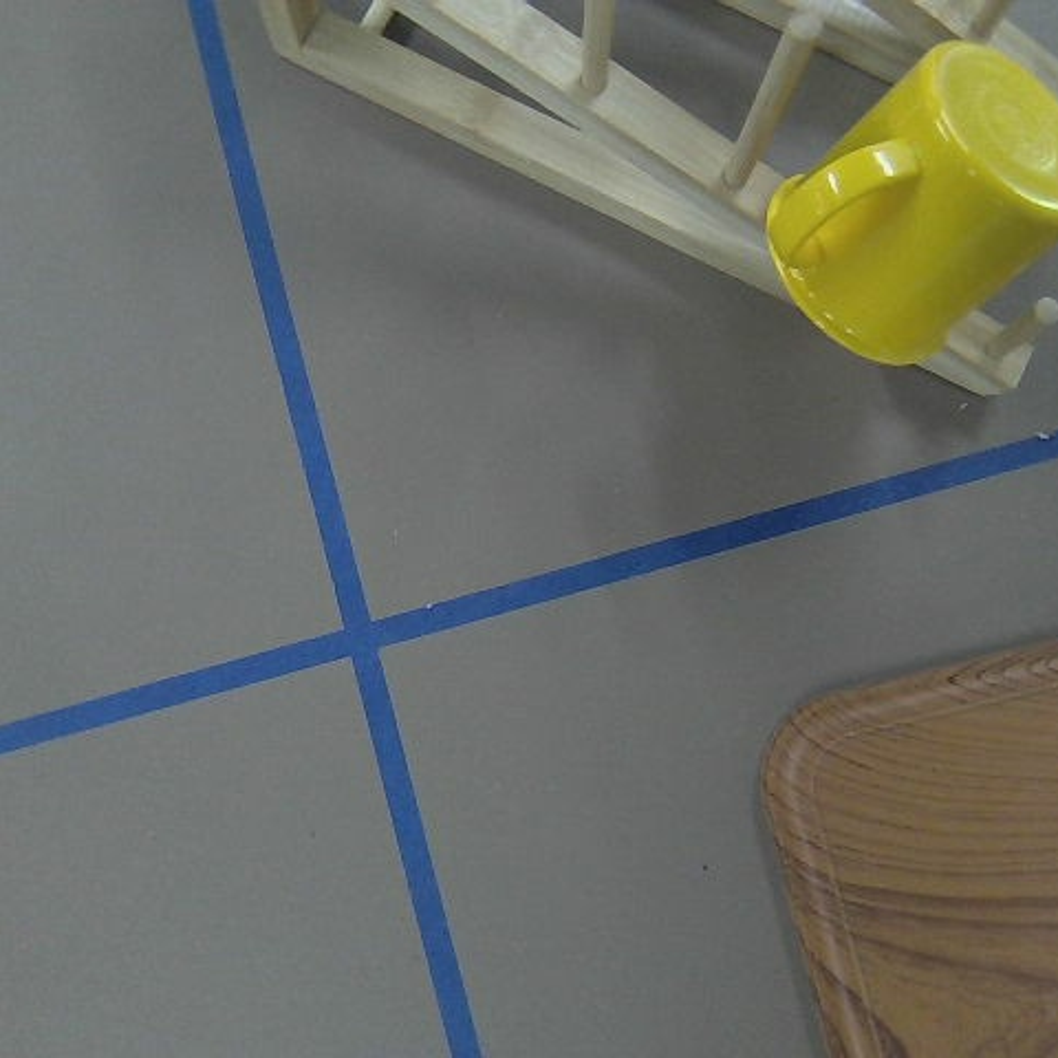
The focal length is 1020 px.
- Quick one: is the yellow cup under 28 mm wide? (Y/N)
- N
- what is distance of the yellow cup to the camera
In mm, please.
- 275 mm from the camera.
